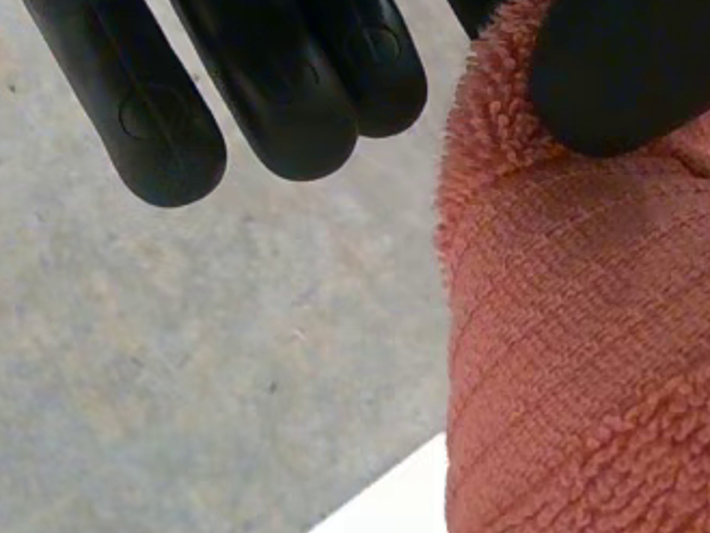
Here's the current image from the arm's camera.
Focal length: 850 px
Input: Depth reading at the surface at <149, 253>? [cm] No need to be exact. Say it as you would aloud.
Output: Sixty centimetres.
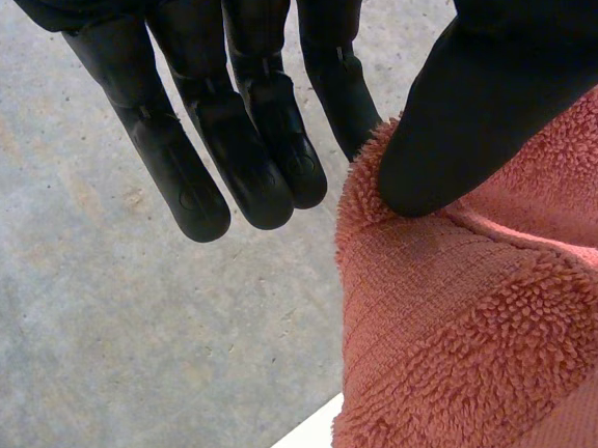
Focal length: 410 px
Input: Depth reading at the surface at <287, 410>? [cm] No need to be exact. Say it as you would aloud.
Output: Sixty centimetres.
